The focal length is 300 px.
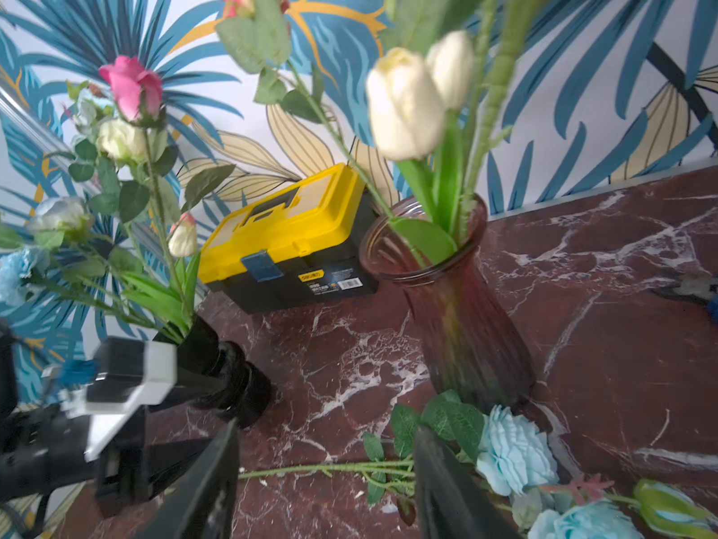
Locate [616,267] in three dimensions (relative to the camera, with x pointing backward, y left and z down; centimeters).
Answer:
(-39.4, -29.9, -0.2)

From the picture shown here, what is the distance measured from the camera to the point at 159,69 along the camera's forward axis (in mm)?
509

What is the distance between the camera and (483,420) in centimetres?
27.6

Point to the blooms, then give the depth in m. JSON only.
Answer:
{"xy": [515, 452], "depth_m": 0.260}

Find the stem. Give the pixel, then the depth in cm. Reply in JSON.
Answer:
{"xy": [319, 469], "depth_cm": 37.5}

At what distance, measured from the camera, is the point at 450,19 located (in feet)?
0.640

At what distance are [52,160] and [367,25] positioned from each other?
0.790 m

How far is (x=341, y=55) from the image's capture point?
45.7 centimetres

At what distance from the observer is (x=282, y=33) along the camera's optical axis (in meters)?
0.254

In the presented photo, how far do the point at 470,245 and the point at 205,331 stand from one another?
36.9 centimetres

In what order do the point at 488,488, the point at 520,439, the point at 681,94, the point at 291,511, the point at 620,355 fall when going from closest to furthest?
1. the point at 520,439
2. the point at 488,488
3. the point at 620,355
4. the point at 291,511
5. the point at 681,94

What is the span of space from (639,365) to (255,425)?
0.480m

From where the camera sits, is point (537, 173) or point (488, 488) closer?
point (488, 488)

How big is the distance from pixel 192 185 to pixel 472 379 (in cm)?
34.4

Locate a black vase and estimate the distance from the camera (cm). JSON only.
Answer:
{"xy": [221, 359], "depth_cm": 43.4}

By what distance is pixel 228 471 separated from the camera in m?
0.082

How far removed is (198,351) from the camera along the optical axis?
394 millimetres

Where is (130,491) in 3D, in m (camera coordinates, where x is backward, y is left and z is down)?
(-0.215, 0.177, 0.160)

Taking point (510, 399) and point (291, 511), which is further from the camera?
point (291, 511)

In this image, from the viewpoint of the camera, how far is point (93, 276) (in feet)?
1.300
